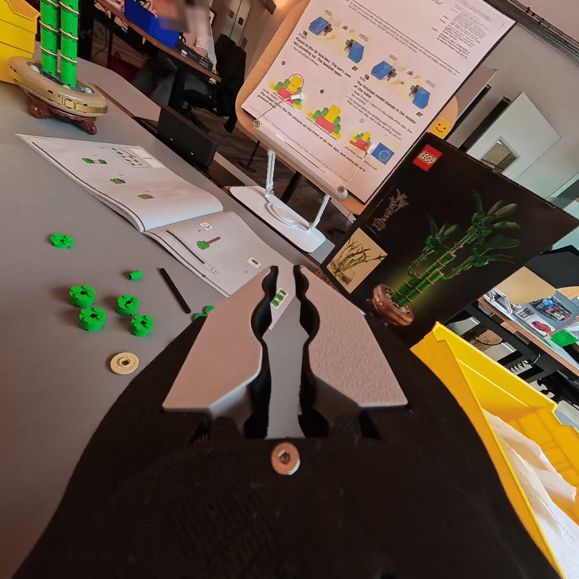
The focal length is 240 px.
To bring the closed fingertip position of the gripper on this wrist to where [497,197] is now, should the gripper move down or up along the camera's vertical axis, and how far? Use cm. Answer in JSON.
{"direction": "up", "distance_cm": 8.9}

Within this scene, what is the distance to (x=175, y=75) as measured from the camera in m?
2.044

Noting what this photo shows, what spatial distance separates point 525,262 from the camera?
0.858 feet

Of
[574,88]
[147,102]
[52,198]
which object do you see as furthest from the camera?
[574,88]

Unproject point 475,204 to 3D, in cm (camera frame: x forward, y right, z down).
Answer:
(28.3, 21.7, -9.9)

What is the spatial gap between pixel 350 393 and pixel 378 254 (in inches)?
12.80

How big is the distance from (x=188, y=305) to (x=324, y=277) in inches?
9.46

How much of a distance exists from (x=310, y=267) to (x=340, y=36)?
384 millimetres

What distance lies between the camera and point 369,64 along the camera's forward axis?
15.65 inches

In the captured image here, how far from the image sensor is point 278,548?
3.9 cm

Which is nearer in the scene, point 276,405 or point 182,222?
point 276,405

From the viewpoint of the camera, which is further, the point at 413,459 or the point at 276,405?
the point at 276,405

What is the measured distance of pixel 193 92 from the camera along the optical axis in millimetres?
2413

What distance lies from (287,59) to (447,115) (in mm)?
285

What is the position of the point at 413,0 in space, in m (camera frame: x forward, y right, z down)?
(0.387, 0.197, -0.461)

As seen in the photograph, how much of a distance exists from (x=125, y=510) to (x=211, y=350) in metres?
0.042

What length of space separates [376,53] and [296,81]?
13.4 cm

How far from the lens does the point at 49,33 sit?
310 millimetres

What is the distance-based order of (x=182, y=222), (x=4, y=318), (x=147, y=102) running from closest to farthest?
(x=4, y=318), (x=182, y=222), (x=147, y=102)

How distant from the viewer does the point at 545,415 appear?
0.327m

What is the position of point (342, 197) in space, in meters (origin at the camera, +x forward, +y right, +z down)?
(0.420, 0.091, -0.159)

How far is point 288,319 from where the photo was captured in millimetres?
324

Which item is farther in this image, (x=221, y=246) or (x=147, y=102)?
(x=147, y=102)

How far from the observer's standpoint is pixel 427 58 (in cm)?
38.2

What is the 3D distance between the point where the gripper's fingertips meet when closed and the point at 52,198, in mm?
281

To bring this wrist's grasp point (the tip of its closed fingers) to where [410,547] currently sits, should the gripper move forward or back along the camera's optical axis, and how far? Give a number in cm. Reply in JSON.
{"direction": "back", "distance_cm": 11.4}

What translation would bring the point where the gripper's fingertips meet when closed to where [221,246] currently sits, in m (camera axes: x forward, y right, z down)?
(0.202, -0.097, -0.050)
